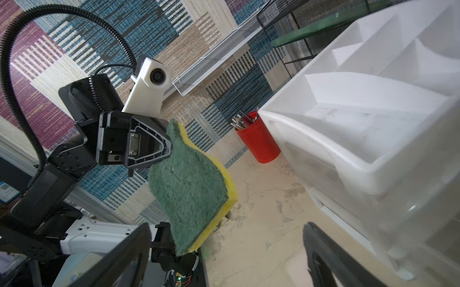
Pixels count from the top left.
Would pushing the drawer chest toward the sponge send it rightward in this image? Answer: no
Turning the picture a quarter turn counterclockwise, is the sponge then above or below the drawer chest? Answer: below
